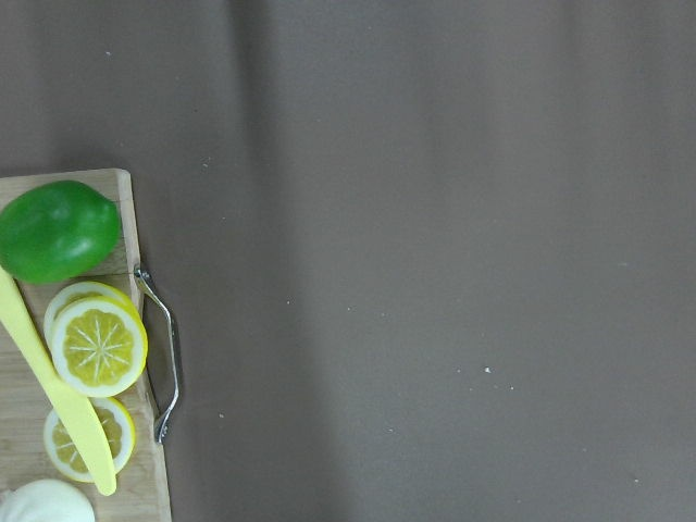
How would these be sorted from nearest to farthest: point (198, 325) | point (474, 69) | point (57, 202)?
point (57, 202) < point (474, 69) < point (198, 325)

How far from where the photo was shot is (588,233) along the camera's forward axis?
0.317 metres

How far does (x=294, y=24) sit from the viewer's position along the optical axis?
1.021 ft

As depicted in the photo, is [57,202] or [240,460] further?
[240,460]

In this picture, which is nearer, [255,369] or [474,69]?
[474,69]

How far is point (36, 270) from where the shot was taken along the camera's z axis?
10.70 inches

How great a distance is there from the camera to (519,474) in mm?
332

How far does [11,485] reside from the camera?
0.328 meters

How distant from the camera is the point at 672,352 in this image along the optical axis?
0.322 m

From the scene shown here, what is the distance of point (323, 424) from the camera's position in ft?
1.095

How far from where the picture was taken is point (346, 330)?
0.327 meters

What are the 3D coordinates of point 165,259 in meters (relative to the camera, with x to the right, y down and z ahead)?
(-0.119, 0.000, 0.327)

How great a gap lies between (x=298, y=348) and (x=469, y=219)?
138 millimetres

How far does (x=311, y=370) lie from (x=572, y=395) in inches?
6.71

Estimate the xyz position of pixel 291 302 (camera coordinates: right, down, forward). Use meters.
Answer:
(-0.037, 0.028, 0.327)

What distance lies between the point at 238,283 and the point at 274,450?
0.115 meters

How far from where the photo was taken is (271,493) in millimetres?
339

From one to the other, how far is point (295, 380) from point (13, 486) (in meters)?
0.198

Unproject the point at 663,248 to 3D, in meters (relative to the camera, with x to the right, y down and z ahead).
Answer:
(0.198, -0.007, 0.316)

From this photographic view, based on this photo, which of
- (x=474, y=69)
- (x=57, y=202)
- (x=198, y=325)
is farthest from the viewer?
(x=198, y=325)

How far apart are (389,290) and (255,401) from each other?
11.6 centimetres

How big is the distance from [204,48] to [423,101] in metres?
0.141
